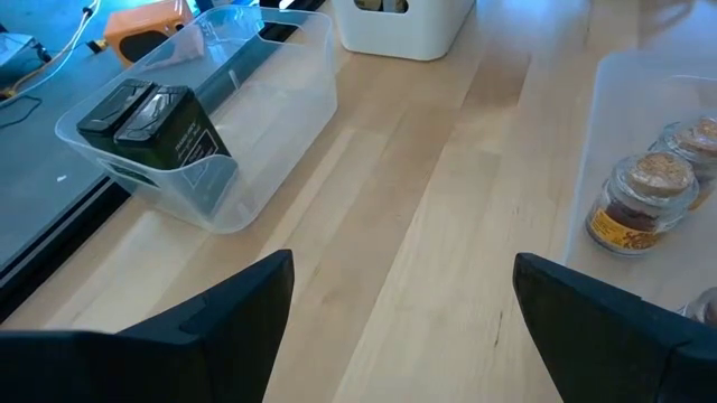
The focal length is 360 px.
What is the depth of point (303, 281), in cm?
24.7
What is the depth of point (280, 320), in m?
0.093
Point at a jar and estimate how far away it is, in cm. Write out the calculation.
Location: (651, 188)
Edge pixels: (612, 251), (672, 153)
Size in the image = sqrt((672 - 612)**2 + (251 - 153)**2) = 115 px
True size ~ 6.5 cm
Distance from the camera = focal length * true size / size in the image = 360 * 6.5 / 115 = 20.3 cm
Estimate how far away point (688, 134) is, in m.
0.205
